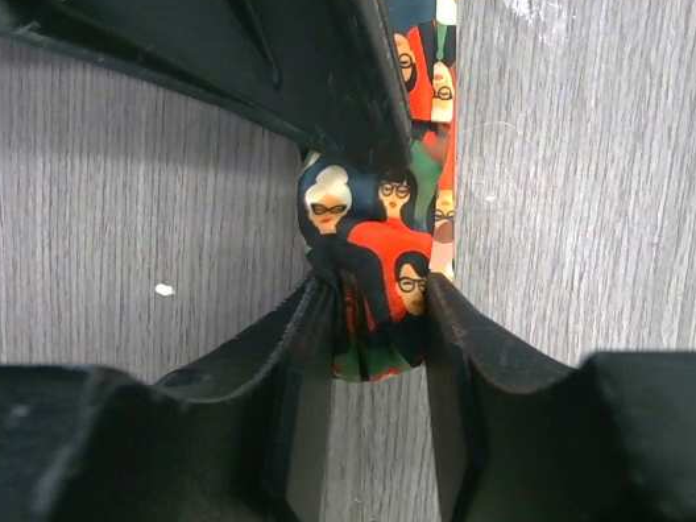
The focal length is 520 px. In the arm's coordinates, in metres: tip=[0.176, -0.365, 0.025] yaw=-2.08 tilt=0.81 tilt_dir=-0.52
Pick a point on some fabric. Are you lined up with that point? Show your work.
Fabric: pixel (376, 230)
Going straight down, the gripper lands at: (378, 282)
Error right in the picture ≈ -0.001 m
Error up in the picture ≈ 0.017 m
Picture right, in the arm's axes = (cos(yaw), sin(yaw)) = (cos(-2.08), sin(-2.08)) = (-0.487, -0.873)
Picture up, in the arm's axes = (-sin(yaw), cos(yaw)) = (0.873, -0.487)
Move = error right * picture right + error up * picture up = -0.001 * (-0.487, -0.873) + 0.017 * (0.873, -0.487) = (0.015, -0.007) m
New position = tip + move = (0.176, -0.365) + (0.015, -0.007) = (0.191, -0.372) m
Length of the move = sqrt(0.015^2 + (-0.007)^2) = 0.017 m
Lined up (within 0.02 m)? 0.017 < 0.02, so yes
